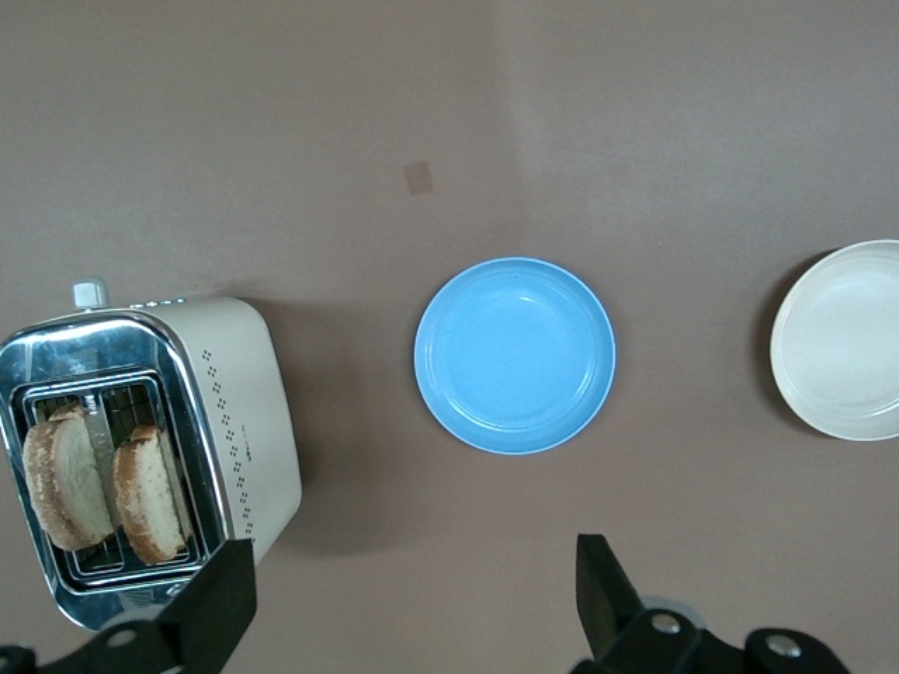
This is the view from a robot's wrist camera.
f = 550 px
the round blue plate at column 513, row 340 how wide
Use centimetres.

Around 19.9 cm, I'd say.

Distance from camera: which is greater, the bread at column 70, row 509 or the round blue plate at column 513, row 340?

The round blue plate sits farther back.

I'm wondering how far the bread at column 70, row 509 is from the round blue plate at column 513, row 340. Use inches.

15.3 in

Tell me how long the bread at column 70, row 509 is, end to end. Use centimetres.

My estimate is 9.2 cm.

